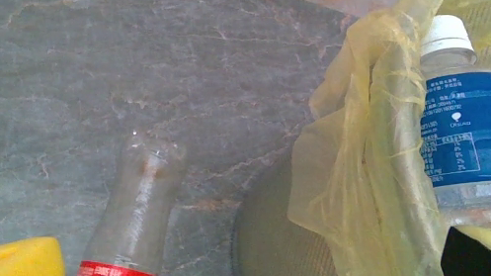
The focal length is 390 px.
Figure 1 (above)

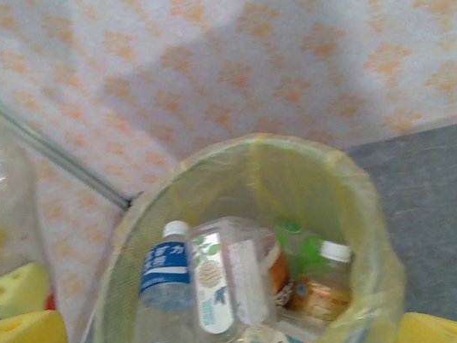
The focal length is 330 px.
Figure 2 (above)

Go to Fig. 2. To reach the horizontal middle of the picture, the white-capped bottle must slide right.
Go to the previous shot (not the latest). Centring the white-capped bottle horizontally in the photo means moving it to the left.
